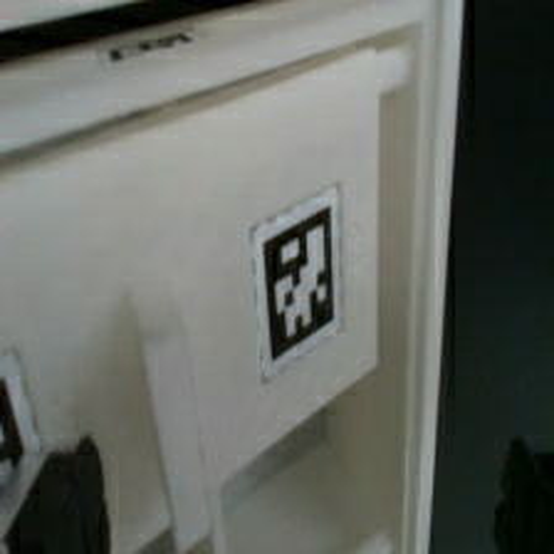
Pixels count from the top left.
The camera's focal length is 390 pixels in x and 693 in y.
farther one between the surface at (53, 127) and the surface at (436, 112) ... The surface at (436, 112)
the surface at (152, 248) depth from viewpoint ... 8.1 cm
depth reading for the surface at (401, 349) ... 13.4 cm
